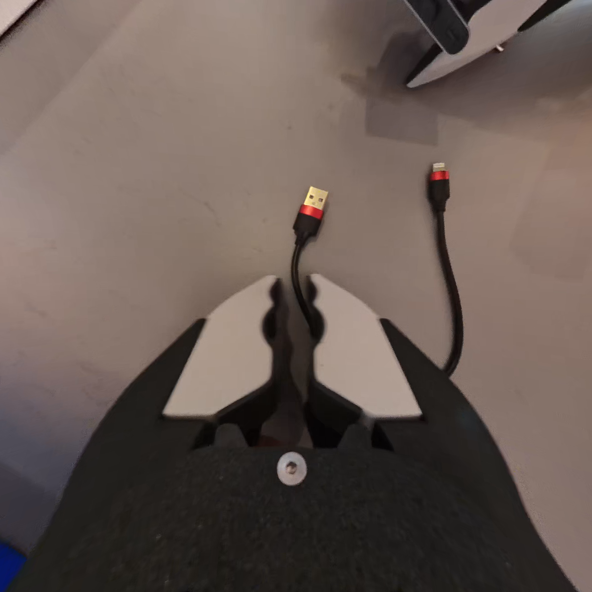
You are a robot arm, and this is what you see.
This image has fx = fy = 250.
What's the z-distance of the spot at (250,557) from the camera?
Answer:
3.9cm or so.
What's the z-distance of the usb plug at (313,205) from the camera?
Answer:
14.9cm or so.
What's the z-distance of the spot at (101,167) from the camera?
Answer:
16.2cm or so.
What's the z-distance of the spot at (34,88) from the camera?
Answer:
17.4cm or so.
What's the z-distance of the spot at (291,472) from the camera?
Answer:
5.2cm or so.
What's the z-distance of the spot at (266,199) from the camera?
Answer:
15.8cm or so.
